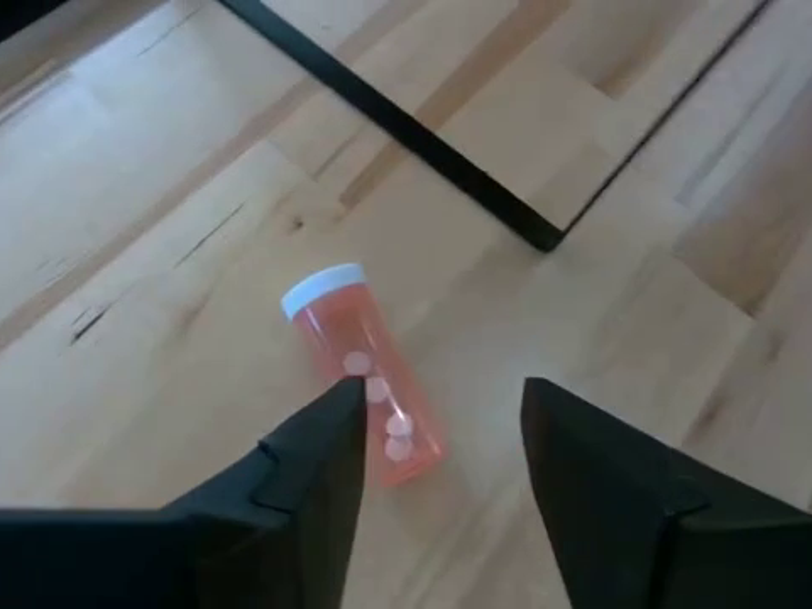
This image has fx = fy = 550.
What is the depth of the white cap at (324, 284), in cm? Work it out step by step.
Actual span ≈ 2.9 cm
Endpoints: (281, 307), (361, 266)
Span in pixels = √((361 − 281)² + (307 − 266)²) = 90 px
Distance = focal length × actual span / span in pixels = 550 × 2.9 / 90 = 17.7 cm
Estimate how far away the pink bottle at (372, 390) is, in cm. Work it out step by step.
Actual span ≈ 6.8 cm
Endpoints: (314, 274), (414, 474)
Span in pixels = √((414 − 314)² + (474 − 274)²) = 224 px
Distance = focal length × actual span / span in pixels = 550 × 6.8 / 224 = 16.7 cm
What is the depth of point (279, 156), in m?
0.19
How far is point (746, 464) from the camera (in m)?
0.18
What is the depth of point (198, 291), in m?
0.17
